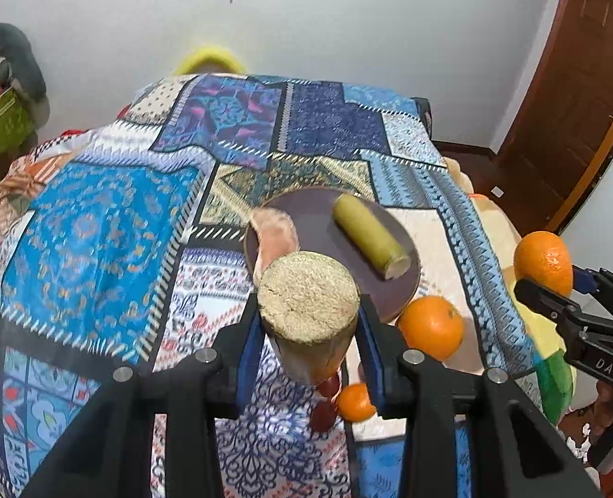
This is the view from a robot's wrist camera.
Find the depth of the point at <386, 225>. Roughly is fine. -> 0.34 m
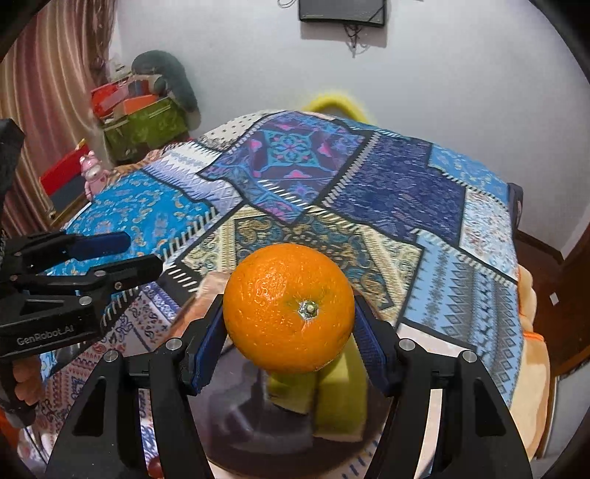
Find the depth of the point at <391, 189>. Roughly is fine. -> 0.31 m
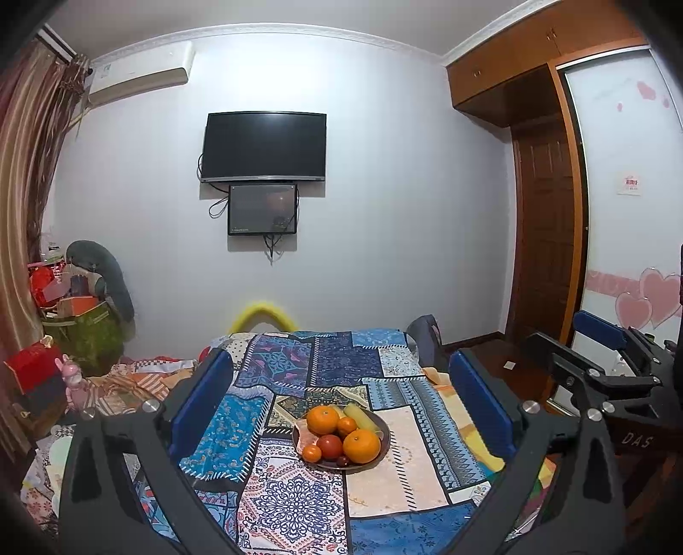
Find the depth of the point at <232, 441>. Roughly is fine. -> 0.40 m
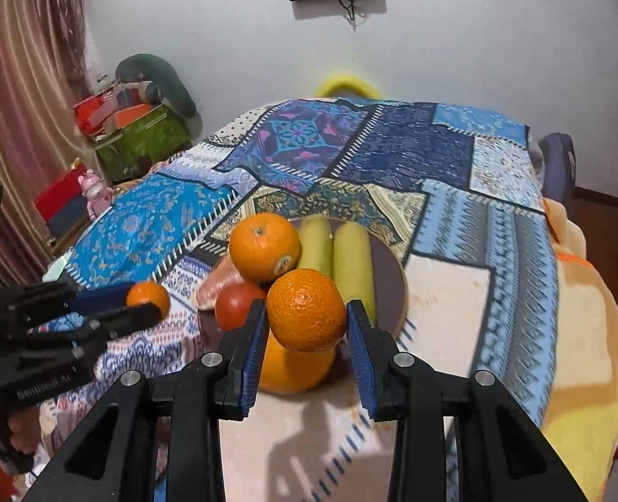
Find the depth of the point at <466, 283>. Roughly is fine. -> 0.23 m
